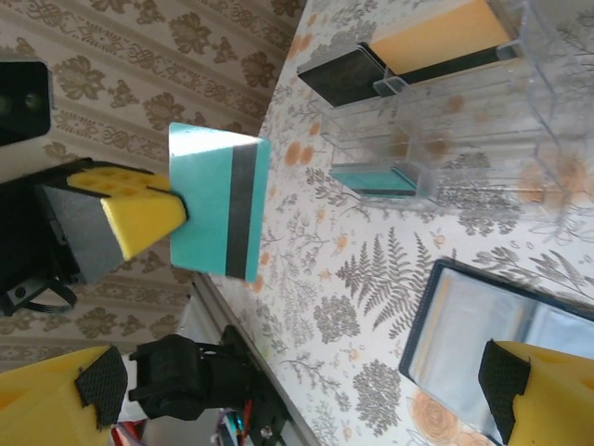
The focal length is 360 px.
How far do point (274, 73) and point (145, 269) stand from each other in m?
0.46

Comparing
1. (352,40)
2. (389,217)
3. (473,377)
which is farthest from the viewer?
(352,40)

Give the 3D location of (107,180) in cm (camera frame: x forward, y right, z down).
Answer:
(20.2, -10.8, -2.4)

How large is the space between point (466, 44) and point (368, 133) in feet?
0.67

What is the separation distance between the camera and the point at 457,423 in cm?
26.7

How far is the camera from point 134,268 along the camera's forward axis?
0.70 metres

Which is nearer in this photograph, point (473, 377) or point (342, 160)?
point (473, 377)

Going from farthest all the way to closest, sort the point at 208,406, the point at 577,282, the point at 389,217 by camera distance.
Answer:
1. the point at 208,406
2. the point at 389,217
3. the point at 577,282

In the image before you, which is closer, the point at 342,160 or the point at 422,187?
the point at 422,187

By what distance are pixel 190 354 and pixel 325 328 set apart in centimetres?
16.9

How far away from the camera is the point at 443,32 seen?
21.8 cm

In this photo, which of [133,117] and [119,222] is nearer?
[119,222]

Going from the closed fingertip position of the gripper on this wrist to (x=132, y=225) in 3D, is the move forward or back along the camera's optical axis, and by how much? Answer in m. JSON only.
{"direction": "forward", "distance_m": 0.093}

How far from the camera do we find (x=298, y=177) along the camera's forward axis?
0.52 m

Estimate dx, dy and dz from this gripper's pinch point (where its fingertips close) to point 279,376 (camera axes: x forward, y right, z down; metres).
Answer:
(0.358, -0.026, 0.157)

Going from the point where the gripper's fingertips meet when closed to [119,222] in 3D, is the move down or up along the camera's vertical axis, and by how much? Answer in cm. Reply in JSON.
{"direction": "up", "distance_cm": 3.6}

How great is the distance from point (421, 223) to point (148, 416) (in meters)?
0.36

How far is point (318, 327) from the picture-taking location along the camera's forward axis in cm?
41.4

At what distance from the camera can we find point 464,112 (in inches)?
12.66

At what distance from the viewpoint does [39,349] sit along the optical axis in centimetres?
65.4

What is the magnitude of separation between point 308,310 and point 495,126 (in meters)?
0.28

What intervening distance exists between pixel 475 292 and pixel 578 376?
0.21 m

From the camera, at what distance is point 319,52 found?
1.823 feet

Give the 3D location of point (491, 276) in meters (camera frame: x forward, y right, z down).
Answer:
(0.271, 0.144, 0.040)

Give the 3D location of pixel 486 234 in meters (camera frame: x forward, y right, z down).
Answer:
(0.281, 0.146, 0.009)

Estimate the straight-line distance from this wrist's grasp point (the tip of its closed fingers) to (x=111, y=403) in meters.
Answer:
0.05

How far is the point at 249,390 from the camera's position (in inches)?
18.59
